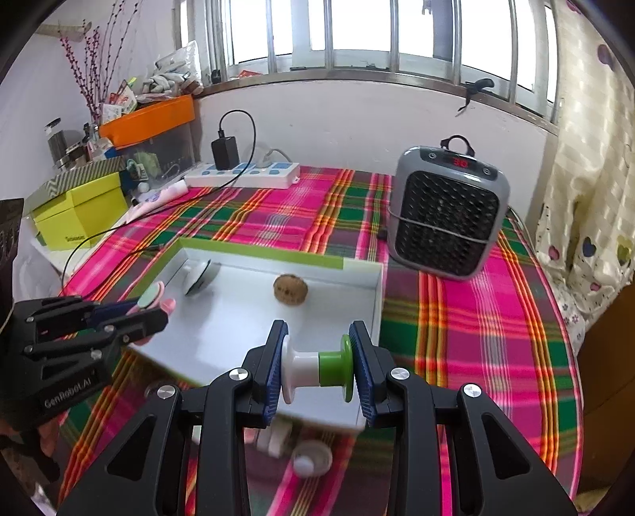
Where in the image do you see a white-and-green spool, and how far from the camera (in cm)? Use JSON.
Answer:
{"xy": [317, 366], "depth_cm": 9.8}

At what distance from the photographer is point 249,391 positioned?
74mm

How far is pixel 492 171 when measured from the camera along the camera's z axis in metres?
0.164

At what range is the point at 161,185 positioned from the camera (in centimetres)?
50.8

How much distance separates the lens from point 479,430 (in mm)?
45

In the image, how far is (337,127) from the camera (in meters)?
0.484

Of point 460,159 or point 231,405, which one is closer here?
point 231,405

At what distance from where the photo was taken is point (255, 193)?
1.355 ft

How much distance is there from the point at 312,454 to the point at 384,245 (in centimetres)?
24.4

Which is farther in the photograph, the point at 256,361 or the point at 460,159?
the point at 460,159

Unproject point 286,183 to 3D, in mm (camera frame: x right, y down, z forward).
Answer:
(-51, -147, 414)

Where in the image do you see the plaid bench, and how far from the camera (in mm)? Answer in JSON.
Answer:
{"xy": [476, 337], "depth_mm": 193}

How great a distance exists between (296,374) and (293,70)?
0.591 m

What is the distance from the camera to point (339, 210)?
36.1 cm

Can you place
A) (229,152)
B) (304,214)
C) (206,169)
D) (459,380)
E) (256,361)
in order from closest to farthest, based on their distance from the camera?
(256,361)
(459,380)
(304,214)
(229,152)
(206,169)

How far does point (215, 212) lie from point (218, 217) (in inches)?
1.00

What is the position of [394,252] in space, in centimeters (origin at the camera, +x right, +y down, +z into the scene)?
(8.6, -1.5, 25.6)

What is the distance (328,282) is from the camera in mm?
250

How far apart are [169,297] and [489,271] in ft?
1.281
